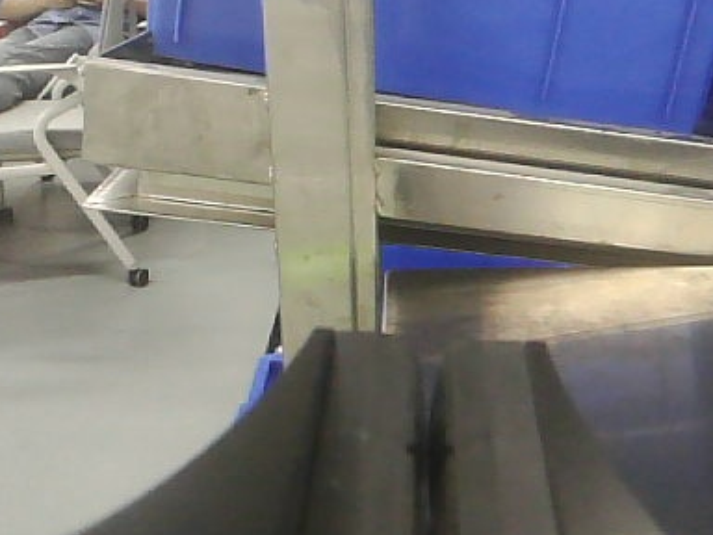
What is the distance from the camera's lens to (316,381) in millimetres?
101

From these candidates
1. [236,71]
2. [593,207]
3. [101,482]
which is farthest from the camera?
[101,482]

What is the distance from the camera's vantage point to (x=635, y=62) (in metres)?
0.679

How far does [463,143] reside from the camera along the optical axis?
0.598 metres

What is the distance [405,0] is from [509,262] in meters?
0.216

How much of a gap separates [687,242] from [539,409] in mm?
517

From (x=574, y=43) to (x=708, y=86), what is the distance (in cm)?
11.0

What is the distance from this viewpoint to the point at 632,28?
66.9 centimetres

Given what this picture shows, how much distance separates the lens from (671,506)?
1.139 ft

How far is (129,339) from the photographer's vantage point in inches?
88.33

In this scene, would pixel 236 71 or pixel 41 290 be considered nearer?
pixel 236 71

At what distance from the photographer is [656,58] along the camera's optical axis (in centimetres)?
67.8

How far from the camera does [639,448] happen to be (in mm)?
383

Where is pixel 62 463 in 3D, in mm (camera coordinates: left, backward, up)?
(545, -1802, -361)

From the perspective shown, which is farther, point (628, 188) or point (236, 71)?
point (236, 71)

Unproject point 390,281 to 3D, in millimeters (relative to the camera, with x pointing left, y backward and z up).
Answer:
(-21, -555, -8)

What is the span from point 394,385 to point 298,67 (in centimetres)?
45.1
